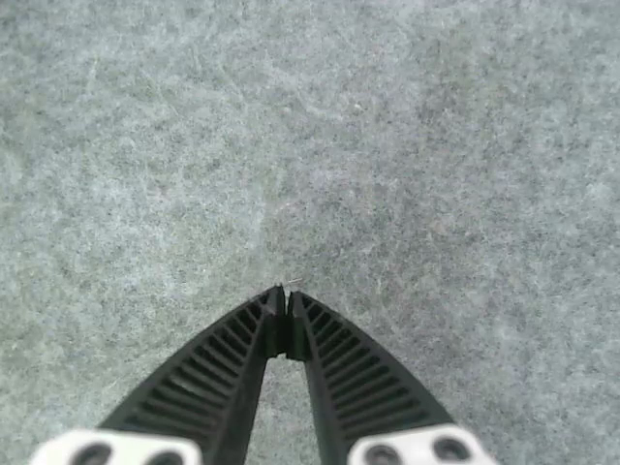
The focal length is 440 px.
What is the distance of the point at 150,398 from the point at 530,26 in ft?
0.638

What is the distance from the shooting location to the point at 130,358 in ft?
0.538

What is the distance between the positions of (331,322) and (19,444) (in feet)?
0.431

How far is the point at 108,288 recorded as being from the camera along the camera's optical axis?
17.1 centimetres

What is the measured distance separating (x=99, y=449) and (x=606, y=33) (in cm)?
22.3

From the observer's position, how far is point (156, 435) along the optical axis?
7.6 cm

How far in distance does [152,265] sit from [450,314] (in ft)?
0.376

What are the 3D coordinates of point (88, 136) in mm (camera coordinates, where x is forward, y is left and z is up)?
(182, 89, 38)

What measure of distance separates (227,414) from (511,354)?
11.6 cm

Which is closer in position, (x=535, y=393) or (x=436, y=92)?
(x=535, y=393)

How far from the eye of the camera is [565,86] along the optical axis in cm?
17.7

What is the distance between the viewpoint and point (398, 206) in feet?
0.560

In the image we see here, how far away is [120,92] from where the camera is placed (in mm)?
185

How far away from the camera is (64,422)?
6.32 inches

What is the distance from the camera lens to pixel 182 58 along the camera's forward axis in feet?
0.612

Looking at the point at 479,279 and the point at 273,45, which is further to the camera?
the point at 273,45

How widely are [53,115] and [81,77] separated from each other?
0.020 m

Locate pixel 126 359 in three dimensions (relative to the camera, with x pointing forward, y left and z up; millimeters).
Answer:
(164, 67, -49)

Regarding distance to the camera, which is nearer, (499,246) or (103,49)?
(499,246)

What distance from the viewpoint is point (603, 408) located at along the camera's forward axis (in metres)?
0.154

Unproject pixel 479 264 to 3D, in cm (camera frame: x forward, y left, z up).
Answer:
(16.5, -6.5, -1.4)
